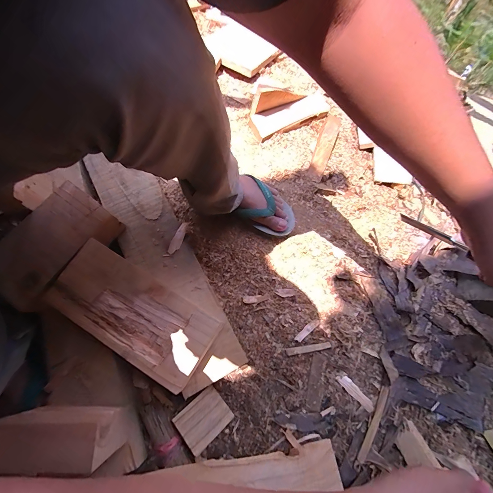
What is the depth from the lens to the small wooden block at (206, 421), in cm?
47.4
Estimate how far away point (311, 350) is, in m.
0.52
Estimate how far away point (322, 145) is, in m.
0.71
